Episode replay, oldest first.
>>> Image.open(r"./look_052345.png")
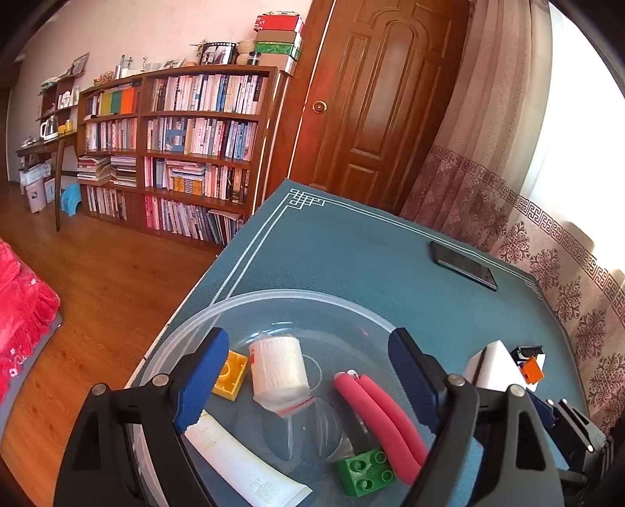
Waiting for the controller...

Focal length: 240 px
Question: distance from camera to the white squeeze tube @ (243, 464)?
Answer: The range from the camera to the white squeeze tube @ (243, 464) is 10.0 centimeters.

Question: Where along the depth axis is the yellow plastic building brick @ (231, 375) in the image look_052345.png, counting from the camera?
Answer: The z-distance from the camera to the yellow plastic building brick @ (231, 375) in the image look_052345.png is 14.4 centimeters.

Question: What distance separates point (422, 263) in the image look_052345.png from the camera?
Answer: Along the camera's viewing axis, point (422, 263) in the image look_052345.png is 36.5 centimeters out.

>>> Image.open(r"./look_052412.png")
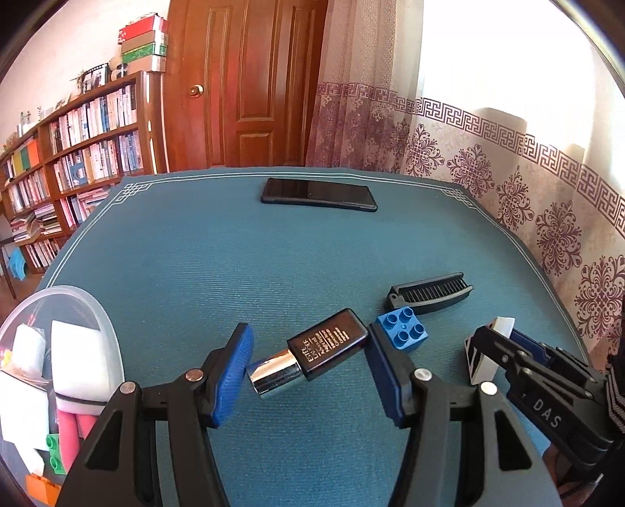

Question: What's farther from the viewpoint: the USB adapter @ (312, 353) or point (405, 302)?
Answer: When the USB adapter @ (312, 353) and point (405, 302) are compared by camera distance, the farther is point (405, 302).

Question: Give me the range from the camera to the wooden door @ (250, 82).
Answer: Seen from the camera, the wooden door @ (250, 82) lies at a depth of 88.4 centimeters.

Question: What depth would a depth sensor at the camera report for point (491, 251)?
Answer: Point (491, 251) sits 28.0 centimeters from the camera.

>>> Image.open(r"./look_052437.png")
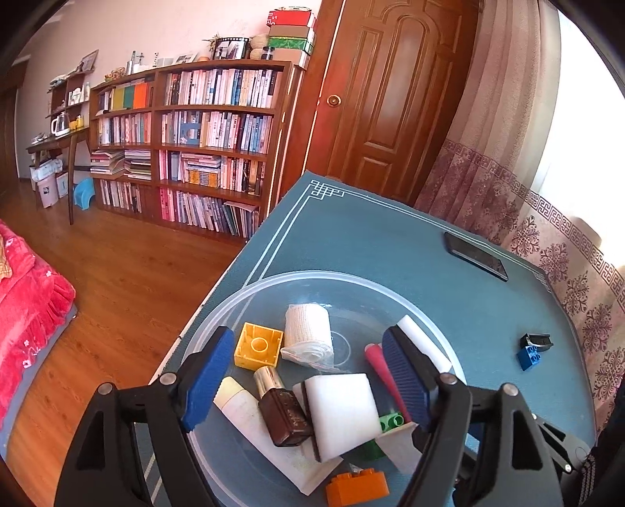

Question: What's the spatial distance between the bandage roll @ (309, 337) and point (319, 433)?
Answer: Between the bandage roll @ (309, 337) and point (319, 433), the distance is 7.0 centimeters.

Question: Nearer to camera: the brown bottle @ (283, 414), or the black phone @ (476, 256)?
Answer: Of the brown bottle @ (283, 414) and the black phone @ (476, 256), the lower depth value goes to the brown bottle.

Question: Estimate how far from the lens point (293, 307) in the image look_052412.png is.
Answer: The camera is separated from point (293, 307) in the image look_052412.png by 19.1 centimeters.

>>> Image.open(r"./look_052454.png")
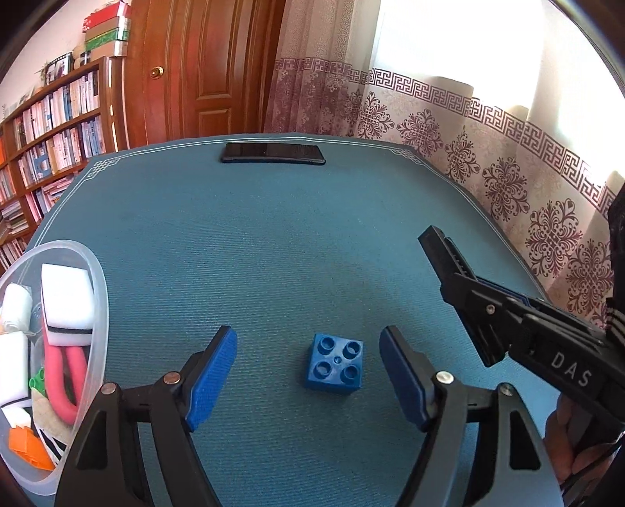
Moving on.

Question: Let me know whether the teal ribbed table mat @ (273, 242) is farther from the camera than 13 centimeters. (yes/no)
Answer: Yes.

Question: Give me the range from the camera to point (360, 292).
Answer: Point (360, 292) has a depth from the camera of 19.0 centimeters.

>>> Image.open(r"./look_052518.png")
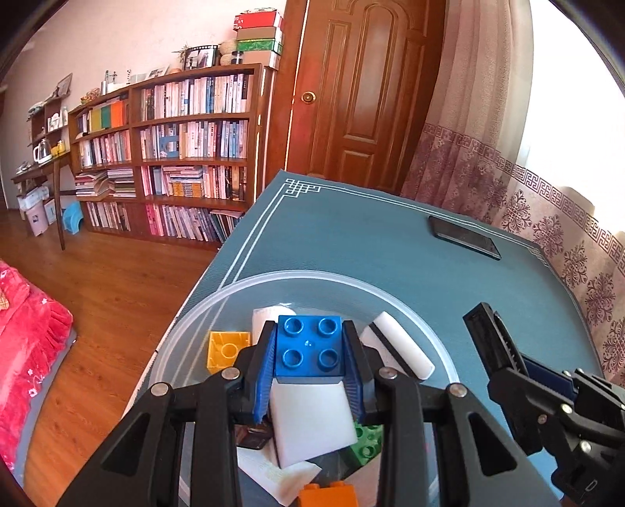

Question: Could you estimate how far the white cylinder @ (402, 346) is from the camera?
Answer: Measured from the camera, the white cylinder @ (402, 346) is 14.9 centimeters away.

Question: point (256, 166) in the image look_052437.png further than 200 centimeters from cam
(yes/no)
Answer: No.

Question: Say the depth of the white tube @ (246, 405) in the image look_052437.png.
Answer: In camera coordinates, the white tube @ (246, 405) in the image look_052437.png has a depth of 13.1 centimeters.

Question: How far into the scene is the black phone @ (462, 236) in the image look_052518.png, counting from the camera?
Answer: The estimated depth of the black phone @ (462, 236) in the image look_052518.png from the camera is 38.7 centimeters.

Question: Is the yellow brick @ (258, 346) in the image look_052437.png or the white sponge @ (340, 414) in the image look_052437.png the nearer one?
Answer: Of the yellow brick @ (258, 346) in the image look_052437.png and the white sponge @ (340, 414) in the image look_052437.png, the lower depth value goes to the white sponge.

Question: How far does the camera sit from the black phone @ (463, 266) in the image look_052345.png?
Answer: Looking through the camera, the black phone @ (463, 266) in the image look_052345.png is about 38.5 centimeters away.

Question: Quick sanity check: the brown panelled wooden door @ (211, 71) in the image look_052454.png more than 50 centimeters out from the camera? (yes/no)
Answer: Yes.

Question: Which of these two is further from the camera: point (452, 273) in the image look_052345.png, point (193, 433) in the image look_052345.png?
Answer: Of point (452, 273) in the image look_052345.png and point (193, 433) in the image look_052345.png, the one with the larger depth is point (452, 273) in the image look_052345.png.

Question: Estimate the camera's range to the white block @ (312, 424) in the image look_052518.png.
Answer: From the lens, the white block @ (312, 424) in the image look_052518.png is about 11.0 centimeters away.

